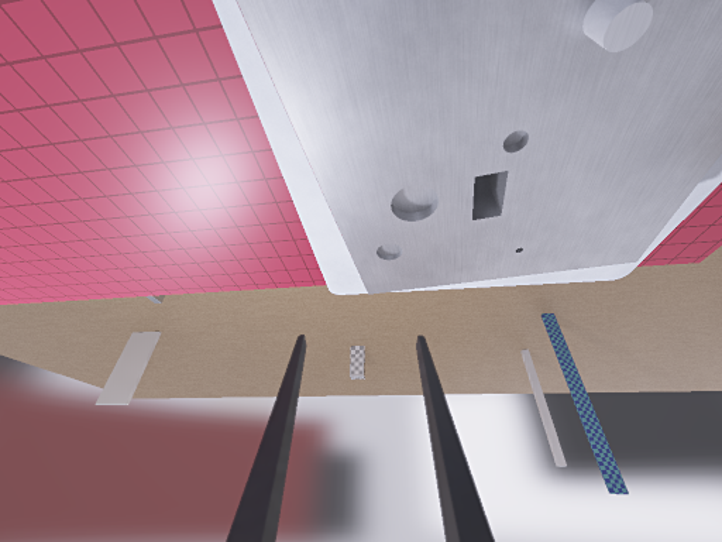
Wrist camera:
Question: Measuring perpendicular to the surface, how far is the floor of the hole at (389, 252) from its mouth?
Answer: 0.4 centimetres

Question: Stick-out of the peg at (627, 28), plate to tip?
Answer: 1.6 centimetres

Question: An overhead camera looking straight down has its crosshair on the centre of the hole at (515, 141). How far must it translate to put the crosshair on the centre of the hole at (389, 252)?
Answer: 9.8 centimetres

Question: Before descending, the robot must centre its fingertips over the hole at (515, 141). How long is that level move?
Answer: 7.8 centimetres

